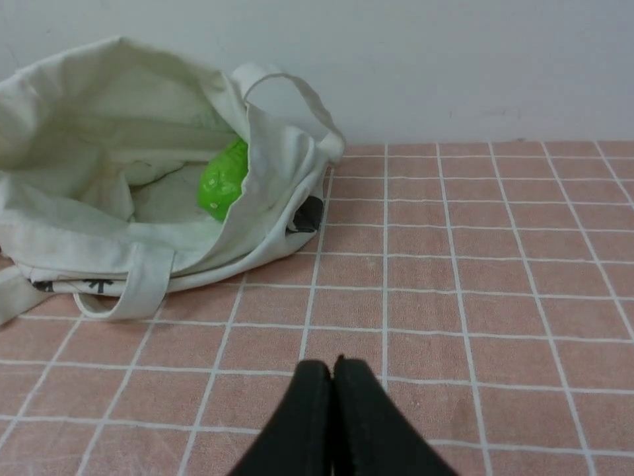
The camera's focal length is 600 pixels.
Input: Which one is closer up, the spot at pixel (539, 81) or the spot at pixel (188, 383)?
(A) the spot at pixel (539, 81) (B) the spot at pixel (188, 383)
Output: (B)
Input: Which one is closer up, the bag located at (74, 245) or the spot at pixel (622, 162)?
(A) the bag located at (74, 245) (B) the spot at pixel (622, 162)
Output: (A)
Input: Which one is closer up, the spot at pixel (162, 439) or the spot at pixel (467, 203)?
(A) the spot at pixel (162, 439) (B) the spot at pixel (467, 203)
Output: (A)
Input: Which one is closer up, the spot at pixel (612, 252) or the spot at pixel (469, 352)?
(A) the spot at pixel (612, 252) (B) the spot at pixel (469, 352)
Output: (B)
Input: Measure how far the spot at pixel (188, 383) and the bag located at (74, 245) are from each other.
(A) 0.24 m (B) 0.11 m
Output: (B)
